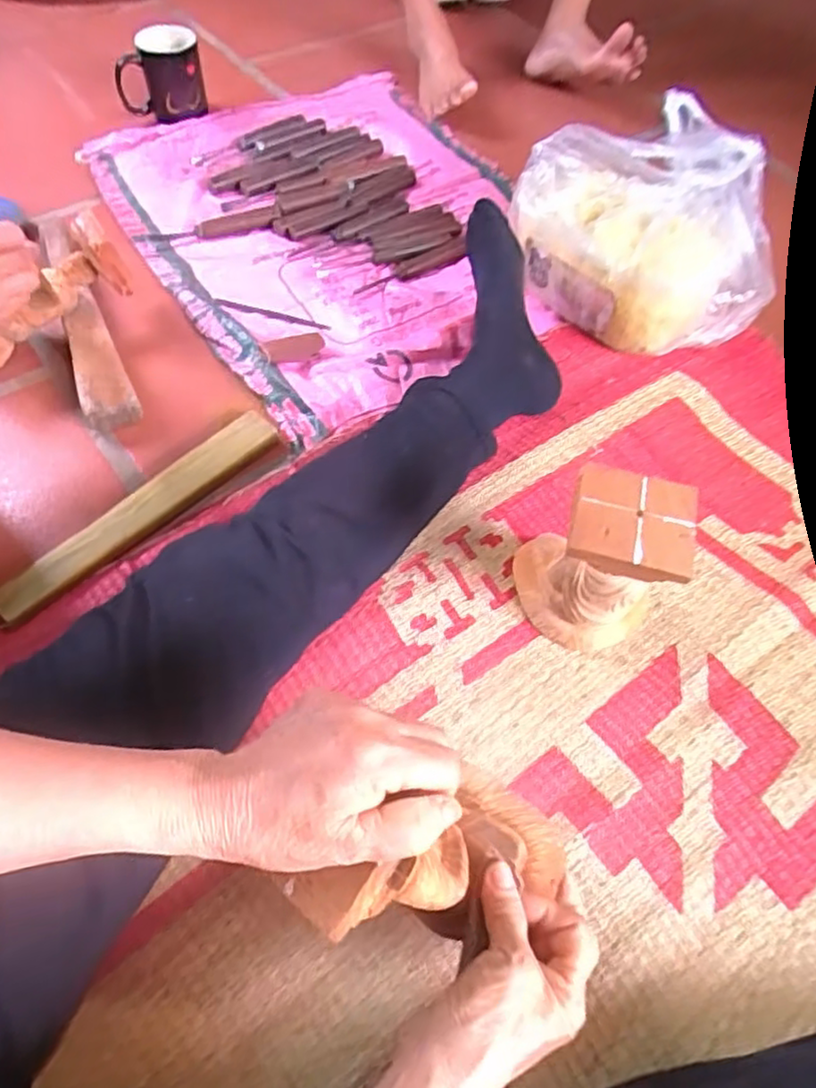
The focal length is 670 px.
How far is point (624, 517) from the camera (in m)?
0.422
